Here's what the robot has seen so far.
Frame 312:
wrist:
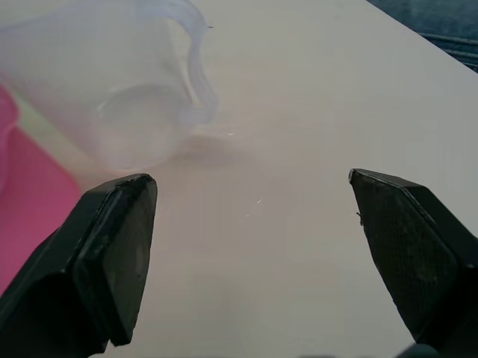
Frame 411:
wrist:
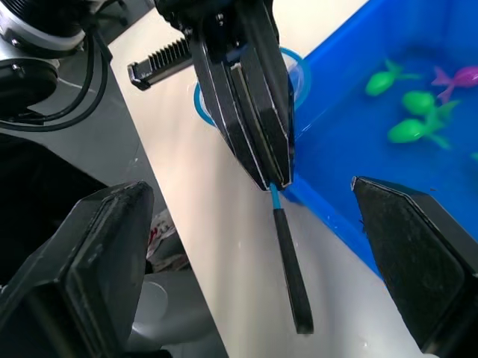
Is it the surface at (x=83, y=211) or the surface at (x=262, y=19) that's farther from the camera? surface at (x=262, y=19)
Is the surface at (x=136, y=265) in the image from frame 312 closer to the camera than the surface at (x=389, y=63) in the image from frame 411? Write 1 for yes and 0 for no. 1
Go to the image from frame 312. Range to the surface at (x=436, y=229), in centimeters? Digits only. 6.1
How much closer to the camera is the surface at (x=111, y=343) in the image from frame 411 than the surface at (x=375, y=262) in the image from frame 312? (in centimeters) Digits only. 2.2
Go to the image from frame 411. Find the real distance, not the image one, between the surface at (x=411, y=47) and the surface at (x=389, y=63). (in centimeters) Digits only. 2.0
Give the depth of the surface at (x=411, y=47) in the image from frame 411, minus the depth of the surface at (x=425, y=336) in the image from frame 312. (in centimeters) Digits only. 18.1
